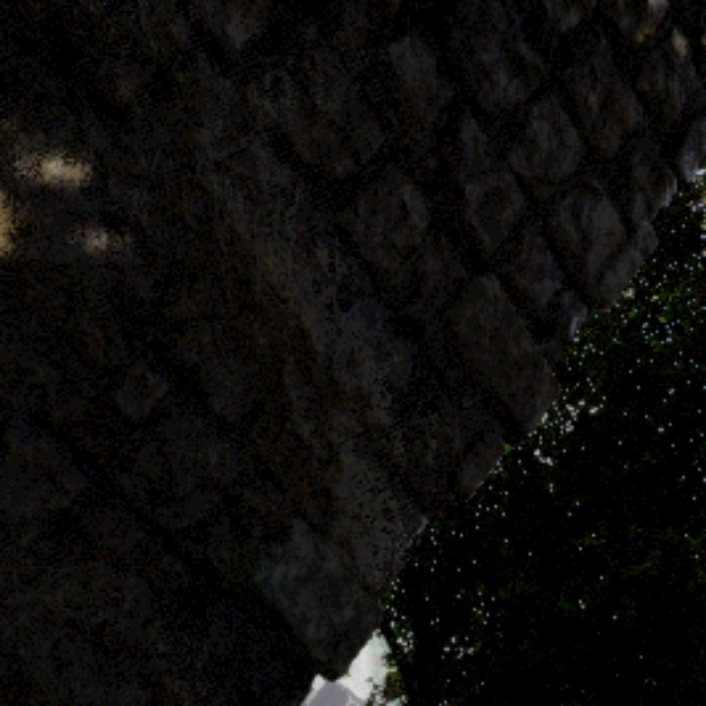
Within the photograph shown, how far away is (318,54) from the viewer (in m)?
3.03

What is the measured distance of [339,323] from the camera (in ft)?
10.5

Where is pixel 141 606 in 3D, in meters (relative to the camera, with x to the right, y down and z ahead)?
(-0.73, 0.88, 2.79)

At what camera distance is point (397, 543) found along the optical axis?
3.51 meters

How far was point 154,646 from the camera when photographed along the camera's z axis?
2829 mm

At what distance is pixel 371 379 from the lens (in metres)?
3.33

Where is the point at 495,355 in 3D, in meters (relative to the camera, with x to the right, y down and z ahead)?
(0.56, 0.02, 3.70)

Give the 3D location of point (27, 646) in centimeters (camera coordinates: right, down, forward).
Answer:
(-104, 94, 253)

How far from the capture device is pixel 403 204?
3.36 m

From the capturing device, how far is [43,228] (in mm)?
2450

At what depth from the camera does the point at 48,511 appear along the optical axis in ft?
8.35

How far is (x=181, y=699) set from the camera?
2.92 meters
